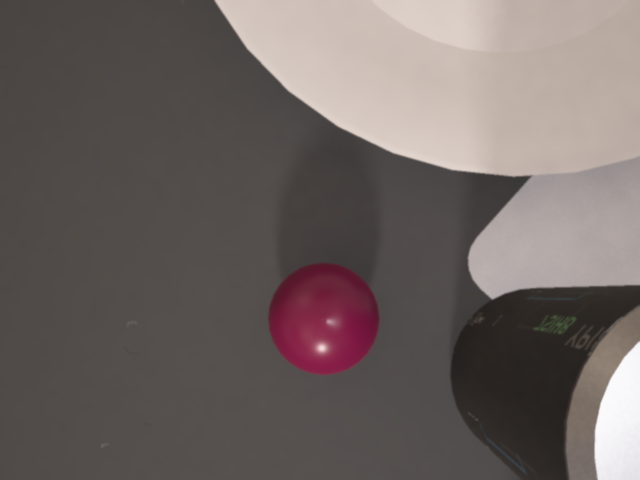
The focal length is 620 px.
Looking at this photo, what's the depth of the ball at pixel column 323, row 318?
1. 74.5 cm
2. 10.8 cm
3. 39.1 cm
4. 20.5 cm
4

Work out how far point column 629, row 113 is from the camera's viewpoint.
1. 11.9 cm
2. 23.2 cm
2

please estimate depth for point column 1, row 345
1. 24.4 cm
2. 12.7 cm
1

Estimate how far from the lens point column 504, row 103 is.
1. 23.9 cm
2. 49.7 cm
1

Estimate the extra distance from the camera to point column 78, row 120 compared with point column 482, row 425.
1. 9.3 cm
2. 5.5 cm
2

